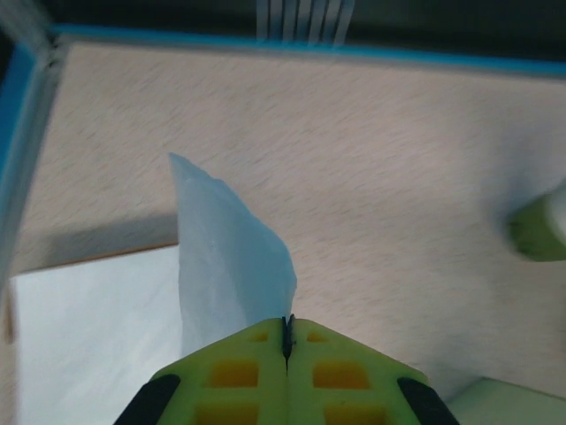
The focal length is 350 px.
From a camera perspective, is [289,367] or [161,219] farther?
[161,219]

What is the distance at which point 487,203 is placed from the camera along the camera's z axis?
1.417 ft

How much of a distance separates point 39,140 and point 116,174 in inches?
4.78

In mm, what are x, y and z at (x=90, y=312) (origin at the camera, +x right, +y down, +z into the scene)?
(-179, 94, 318)

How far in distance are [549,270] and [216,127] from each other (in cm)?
44.7

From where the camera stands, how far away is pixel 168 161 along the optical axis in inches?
16.79

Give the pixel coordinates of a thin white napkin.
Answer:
(232,256)

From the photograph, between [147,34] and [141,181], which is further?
[147,34]

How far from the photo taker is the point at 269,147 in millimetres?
439

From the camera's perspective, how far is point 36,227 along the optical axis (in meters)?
0.396

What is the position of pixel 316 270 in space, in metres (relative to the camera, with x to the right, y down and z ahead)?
(0.038, 0.067, 0.397)

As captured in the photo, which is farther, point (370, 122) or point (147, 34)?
point (147, 34)

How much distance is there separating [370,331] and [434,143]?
0.255 m

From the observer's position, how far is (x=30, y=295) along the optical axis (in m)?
0.319

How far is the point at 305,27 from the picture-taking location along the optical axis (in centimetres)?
47.0

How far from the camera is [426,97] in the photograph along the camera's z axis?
47.2 cm

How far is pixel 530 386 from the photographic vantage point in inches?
14.71

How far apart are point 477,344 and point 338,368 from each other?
0.393 metres
